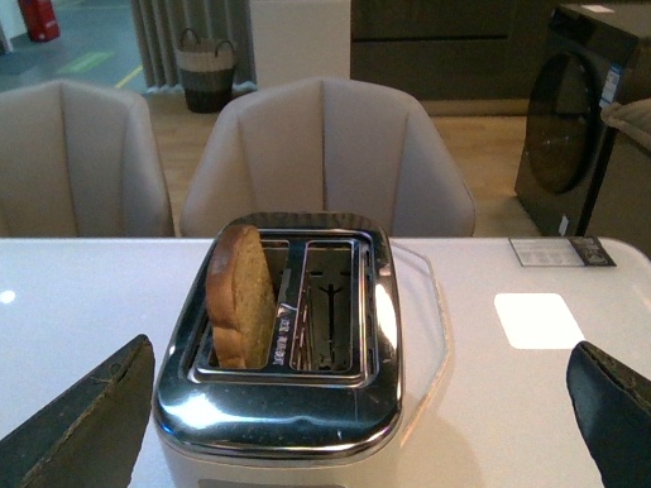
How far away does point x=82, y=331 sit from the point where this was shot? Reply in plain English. It's roughly 0.609 metres from the lens.
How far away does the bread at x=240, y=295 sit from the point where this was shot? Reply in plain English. It's roughly 0.329 metres from the lens.
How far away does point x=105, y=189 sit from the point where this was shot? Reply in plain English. It's roughly 0.938 metres from the lens.
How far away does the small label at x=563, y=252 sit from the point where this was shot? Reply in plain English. It's roughly 0.734 metres from the lens.
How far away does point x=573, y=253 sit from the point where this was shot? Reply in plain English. It's roughly 0.734 metres from the lens.
